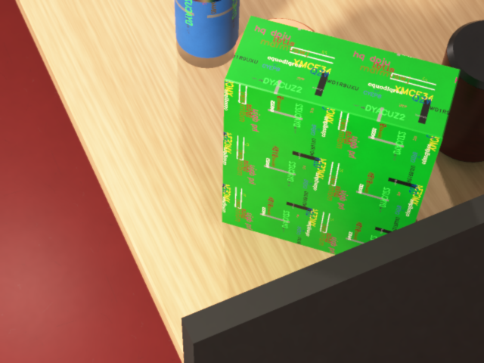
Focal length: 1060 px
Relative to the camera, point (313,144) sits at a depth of 747 millimeters.
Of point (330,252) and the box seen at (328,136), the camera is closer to the box seen at (328,136).
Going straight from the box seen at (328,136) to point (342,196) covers 73 millimeters.
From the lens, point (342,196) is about 791 millimeters away.
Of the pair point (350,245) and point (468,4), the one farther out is point (468,4).
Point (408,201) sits 770 millimeters from the camera.
